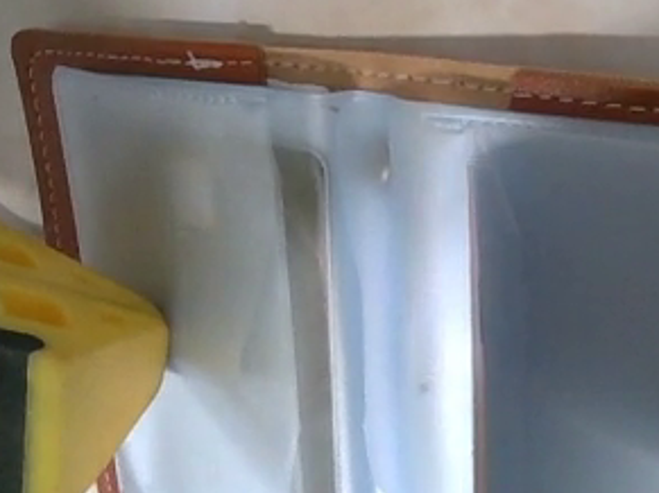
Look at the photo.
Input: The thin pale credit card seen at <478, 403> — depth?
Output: I'd estimate 126 millimeters.
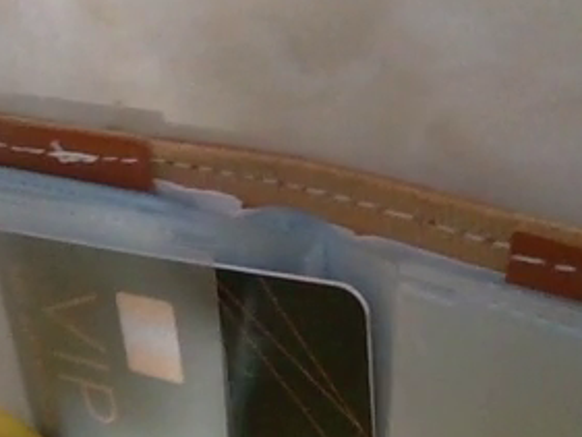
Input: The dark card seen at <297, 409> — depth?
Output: I'd estimate 90 millimeters.
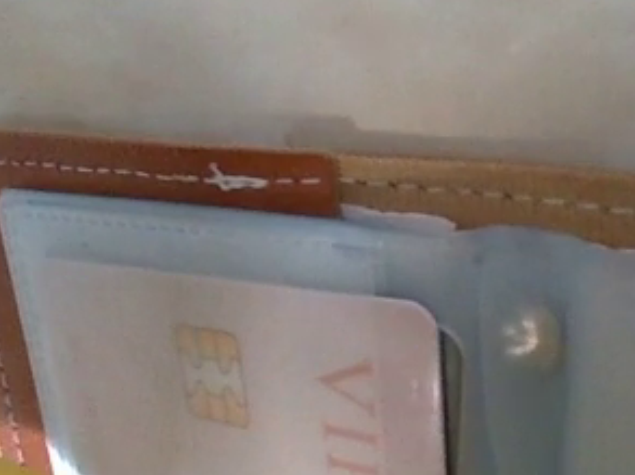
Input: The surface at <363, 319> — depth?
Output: I'd estimate 82 millimeters.
